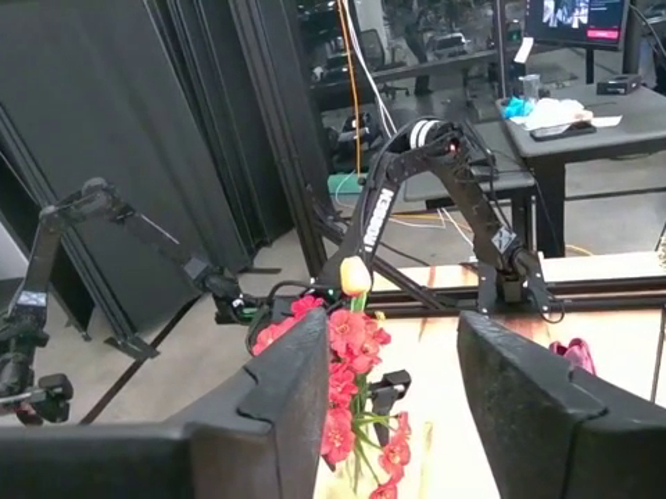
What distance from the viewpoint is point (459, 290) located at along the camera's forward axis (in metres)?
0.90

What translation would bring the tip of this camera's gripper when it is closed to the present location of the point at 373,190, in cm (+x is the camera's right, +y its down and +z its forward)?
(4.0, -9.9, 50.3)

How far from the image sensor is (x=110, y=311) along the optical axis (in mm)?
2542

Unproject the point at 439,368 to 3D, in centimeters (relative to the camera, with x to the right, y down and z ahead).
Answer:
(18.2, 20.1, 75.5)

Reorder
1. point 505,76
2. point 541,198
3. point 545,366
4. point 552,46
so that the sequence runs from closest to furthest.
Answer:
point 545,366 < point 541,198 < point 552,46 < point 505,76

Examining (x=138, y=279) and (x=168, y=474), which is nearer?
(x=168, y=474)

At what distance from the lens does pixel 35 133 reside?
2.12 meters

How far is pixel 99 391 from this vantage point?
2370 mm

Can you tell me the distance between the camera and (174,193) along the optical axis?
264.4 cm

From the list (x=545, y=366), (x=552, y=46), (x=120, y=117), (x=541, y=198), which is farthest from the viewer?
(x=120, y=117)

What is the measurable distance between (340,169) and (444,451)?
3.41 metres

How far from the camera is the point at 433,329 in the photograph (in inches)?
33.23

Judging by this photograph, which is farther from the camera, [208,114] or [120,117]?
[208,114]

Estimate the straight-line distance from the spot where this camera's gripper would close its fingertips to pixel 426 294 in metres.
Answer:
0.78

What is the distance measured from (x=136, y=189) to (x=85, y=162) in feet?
0.92

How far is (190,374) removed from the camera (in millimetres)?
2302

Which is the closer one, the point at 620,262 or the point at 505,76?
the point at 620,262

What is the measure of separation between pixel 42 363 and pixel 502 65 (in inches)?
115.49

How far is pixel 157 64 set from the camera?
247.1cm

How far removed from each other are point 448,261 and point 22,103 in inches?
88.11

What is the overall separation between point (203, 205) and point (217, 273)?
6.253 ft

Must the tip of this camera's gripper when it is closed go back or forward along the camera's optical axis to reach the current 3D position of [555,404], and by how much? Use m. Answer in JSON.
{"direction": "back", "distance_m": 0.046}

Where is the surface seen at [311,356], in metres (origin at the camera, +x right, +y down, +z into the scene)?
(-0.004, 0.019, 0.080)

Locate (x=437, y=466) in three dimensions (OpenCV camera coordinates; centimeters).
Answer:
(14.3, 29.4, 59.9)

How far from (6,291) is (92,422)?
7.042 ft

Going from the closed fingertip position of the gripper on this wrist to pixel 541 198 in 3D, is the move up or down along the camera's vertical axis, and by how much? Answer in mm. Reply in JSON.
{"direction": "up", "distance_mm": 154}

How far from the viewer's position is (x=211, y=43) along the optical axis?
2.69m
